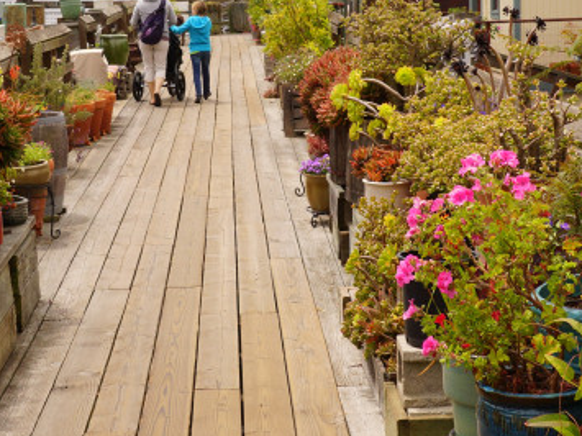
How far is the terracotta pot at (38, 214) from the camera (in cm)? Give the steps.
Endpoints: (36, 187), (40, 235)
Real span: about 32.3 cm
Apparent span = sqrt((40 - 36)^2 + (235 - 187)^2) = 48 px
Focal length: about 1240 px
Depth = focal length * real span / apparent span = 1240 * 32.3 / 48 = 834.4 cm
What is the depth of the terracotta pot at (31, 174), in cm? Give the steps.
Endpoints: (9, 177), (52, 168)
Real span: about 29.4 cm
Apparent span = sqrt((52 - 9)^2 + (177 - 168)^2) = 44 px
Depth = focal length * real span / apparent span = 1240 * 29.4 / 44 = 828.5 cm
